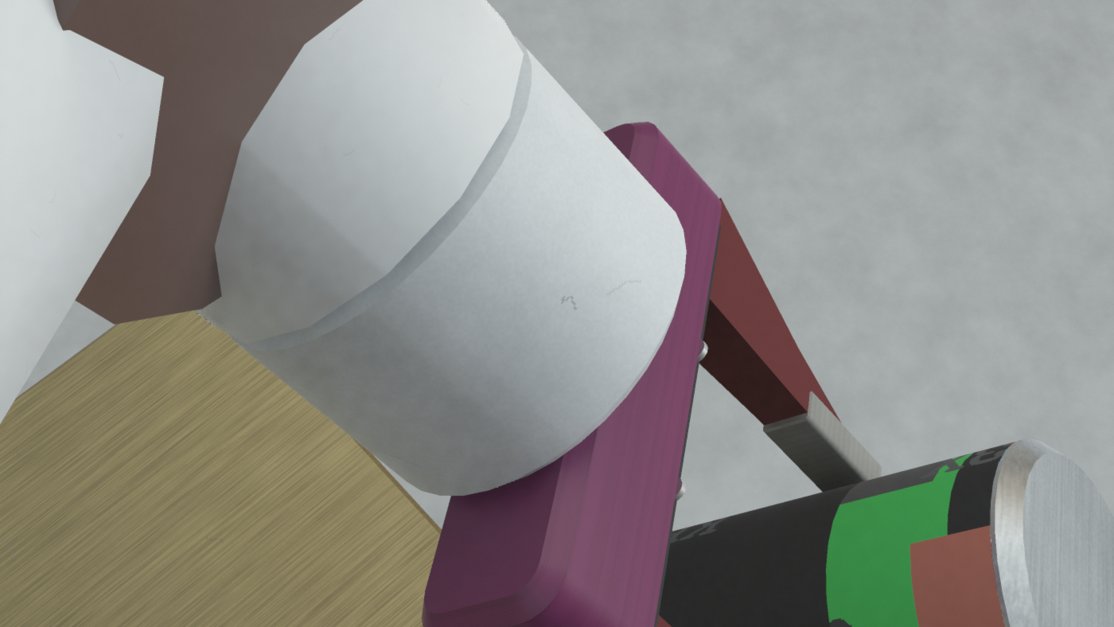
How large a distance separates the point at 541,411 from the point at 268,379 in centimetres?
36.9

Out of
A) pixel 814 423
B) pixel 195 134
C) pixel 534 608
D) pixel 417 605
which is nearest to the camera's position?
pixel 195 134

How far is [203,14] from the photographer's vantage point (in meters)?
0.196

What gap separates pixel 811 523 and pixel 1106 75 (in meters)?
1.368

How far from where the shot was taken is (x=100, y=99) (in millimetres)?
183

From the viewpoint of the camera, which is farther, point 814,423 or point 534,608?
point 814,423

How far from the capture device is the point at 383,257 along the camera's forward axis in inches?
9.35

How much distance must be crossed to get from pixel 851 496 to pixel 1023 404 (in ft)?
3.745

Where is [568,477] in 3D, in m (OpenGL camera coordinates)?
(0.002, -0.028, -0.266)

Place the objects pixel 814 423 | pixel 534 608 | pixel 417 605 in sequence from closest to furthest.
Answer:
pixel 534 608 → pixel 814 423 → pixel 417 605

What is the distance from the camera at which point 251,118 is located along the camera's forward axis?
221 millimetres

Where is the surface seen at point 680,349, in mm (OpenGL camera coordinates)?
(24, -7, -303)

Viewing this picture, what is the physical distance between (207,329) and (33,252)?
45.8 cm

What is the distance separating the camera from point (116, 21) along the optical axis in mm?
183

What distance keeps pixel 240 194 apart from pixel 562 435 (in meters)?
0.070

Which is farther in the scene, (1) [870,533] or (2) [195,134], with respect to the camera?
(1) [870,533]

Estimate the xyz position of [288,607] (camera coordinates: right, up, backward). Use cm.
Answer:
(-9.8, -10.7, -57.1)

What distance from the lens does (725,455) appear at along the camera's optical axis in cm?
140.5

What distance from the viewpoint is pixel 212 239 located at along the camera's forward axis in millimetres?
232

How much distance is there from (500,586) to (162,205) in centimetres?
8.6

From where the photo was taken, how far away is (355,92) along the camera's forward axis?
227 millimetres

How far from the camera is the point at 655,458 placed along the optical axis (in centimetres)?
28.5
